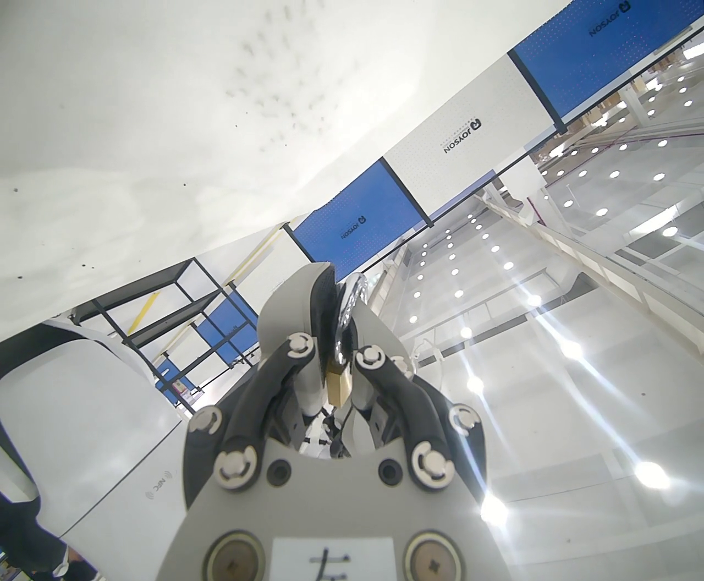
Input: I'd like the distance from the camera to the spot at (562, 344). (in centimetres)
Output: 677.7 cm
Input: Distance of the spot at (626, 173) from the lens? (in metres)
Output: 6.319 m
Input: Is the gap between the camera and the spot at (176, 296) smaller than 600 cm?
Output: yes
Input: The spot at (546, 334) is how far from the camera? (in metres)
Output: 7.084 m
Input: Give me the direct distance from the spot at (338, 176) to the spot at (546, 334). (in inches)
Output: 347.5 in
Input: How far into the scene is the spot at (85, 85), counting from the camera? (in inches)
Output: 3.0 in
